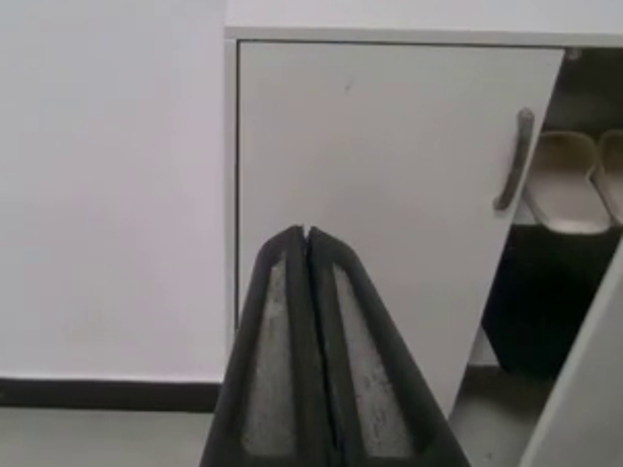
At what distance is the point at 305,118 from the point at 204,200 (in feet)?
1.31

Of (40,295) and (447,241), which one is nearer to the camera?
(447,241)

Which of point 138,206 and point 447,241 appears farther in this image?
point 138,206

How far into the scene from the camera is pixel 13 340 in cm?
101.8

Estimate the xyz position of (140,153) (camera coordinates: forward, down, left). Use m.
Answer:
(0.844, -0.101, 0.216)

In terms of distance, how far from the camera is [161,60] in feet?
2.55

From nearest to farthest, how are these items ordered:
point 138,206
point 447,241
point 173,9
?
1. point 447,241
2. point 173,9
3. point 138,206

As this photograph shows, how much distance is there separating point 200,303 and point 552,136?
20.87 inches

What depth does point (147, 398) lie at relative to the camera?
3.609ft

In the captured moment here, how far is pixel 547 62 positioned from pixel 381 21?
127 millimetres

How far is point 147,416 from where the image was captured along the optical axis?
1.11 metres

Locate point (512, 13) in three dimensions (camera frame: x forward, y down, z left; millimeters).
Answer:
(525, -162, -147)

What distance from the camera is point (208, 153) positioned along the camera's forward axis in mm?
834

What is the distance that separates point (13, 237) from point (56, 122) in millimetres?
197

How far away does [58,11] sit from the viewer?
0.74 metres

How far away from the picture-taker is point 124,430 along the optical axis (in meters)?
1.08

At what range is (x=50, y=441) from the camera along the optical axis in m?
1.05

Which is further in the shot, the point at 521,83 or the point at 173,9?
the point at 173,9

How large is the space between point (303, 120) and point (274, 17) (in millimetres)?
78

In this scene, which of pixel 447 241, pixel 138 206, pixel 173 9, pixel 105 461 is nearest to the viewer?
pixel 447 241

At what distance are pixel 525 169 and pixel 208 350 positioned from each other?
64.0 cm

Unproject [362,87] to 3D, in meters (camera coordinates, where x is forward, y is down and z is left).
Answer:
(0.513, -0.107, -0.036)

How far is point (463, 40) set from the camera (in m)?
0.50
